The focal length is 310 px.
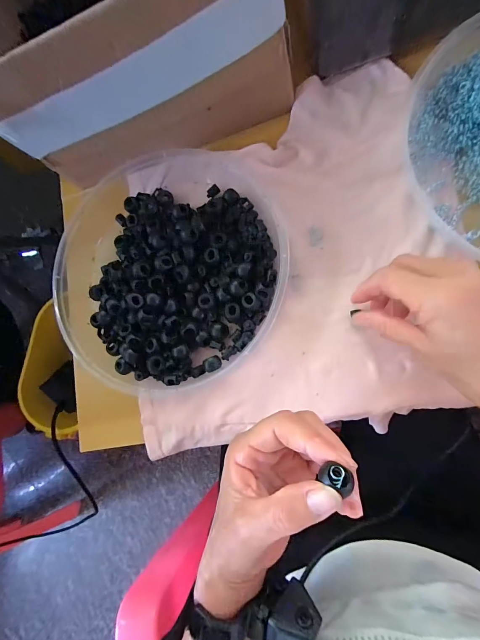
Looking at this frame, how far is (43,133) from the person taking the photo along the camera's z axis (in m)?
0.289

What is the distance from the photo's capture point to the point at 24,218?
1.048 m

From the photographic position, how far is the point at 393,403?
10.11 inches

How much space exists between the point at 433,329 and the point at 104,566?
3.303 feet

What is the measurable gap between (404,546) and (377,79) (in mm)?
458

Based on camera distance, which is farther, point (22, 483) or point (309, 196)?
point (22, 483)

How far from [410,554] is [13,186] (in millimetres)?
1337

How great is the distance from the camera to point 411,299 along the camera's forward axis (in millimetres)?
206

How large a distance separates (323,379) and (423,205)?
0.176 m

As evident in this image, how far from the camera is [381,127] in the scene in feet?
0.949

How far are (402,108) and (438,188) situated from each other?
84mm

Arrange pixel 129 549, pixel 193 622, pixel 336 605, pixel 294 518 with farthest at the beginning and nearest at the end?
1. pixel 129 549
2. pixel 336 605
3. pixel 193 622
4. pixel 294 518

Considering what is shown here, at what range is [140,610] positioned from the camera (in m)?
0.341

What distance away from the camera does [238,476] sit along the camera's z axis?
19.6 cm

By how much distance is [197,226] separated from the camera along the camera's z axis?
29.9cm

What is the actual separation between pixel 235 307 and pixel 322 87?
24.0cm

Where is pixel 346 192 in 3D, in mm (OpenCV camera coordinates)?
(102, -122, 294)

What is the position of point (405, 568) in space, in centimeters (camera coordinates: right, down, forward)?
(14.9, 22.3, 27.7)

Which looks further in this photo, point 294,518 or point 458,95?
point 458,95

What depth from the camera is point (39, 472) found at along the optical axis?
965mm

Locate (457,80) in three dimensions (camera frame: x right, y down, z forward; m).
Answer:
(0.187, -0.206, 0.265)

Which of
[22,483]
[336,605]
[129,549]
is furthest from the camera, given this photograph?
[22,483]

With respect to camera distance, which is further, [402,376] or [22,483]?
[22,483]
